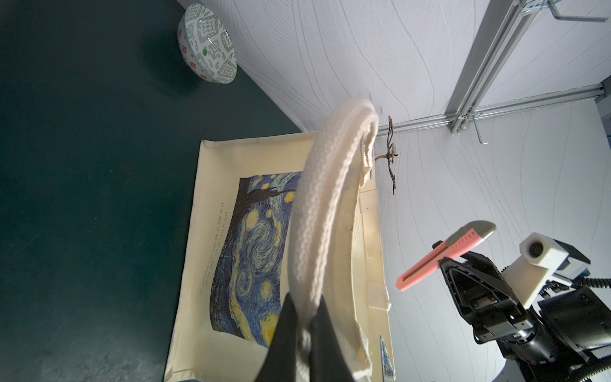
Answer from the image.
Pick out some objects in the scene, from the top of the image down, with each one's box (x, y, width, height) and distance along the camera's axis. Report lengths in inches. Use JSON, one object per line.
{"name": "patterned ceramic bowl", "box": [183, 3, 54, 81], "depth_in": 16.0}
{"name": "patterned ceramic bowl", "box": [177, 16, 39, 66], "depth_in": 13.7}

